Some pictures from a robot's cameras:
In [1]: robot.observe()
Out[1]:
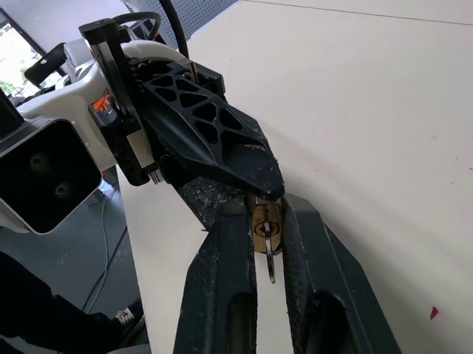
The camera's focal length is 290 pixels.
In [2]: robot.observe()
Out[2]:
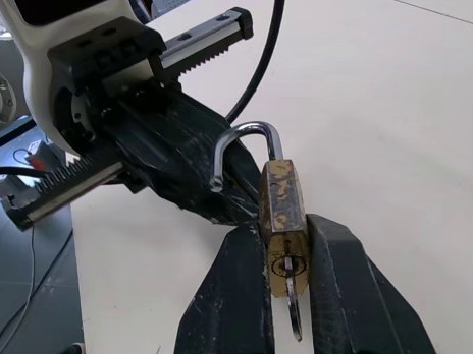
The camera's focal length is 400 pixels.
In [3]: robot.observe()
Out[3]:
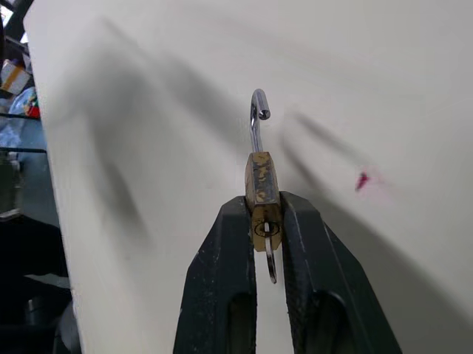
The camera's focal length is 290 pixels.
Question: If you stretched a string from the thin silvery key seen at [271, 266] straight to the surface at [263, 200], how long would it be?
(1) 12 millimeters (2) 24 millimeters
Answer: (2)

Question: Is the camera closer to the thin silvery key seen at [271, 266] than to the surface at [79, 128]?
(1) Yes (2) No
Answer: (1)

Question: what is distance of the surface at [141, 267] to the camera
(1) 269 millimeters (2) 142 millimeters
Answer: (2)

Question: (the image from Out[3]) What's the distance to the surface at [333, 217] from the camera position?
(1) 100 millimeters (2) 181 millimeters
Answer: (1)

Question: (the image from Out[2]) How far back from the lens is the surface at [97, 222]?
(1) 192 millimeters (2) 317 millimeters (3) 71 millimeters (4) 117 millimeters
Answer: (2)

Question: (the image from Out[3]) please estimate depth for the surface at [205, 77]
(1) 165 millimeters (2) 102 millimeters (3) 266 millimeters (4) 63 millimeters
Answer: (1)

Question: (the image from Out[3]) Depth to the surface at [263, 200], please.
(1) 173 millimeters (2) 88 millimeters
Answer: (2)

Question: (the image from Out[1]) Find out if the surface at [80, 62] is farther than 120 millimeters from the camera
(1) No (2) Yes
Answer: (2)

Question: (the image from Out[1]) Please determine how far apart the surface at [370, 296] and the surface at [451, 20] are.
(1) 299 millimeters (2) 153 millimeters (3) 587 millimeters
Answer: (1)

